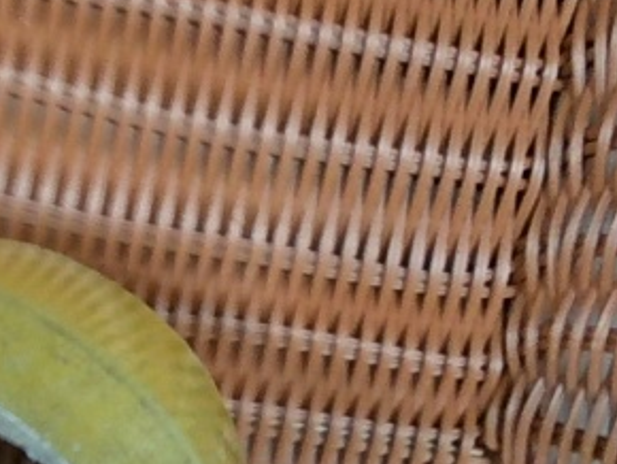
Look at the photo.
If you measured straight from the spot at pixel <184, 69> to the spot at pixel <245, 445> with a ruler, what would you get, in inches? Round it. 3
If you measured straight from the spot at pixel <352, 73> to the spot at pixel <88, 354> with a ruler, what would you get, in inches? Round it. 4
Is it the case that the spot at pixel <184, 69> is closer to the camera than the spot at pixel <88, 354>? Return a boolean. False
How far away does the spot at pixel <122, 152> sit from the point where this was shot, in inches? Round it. 7
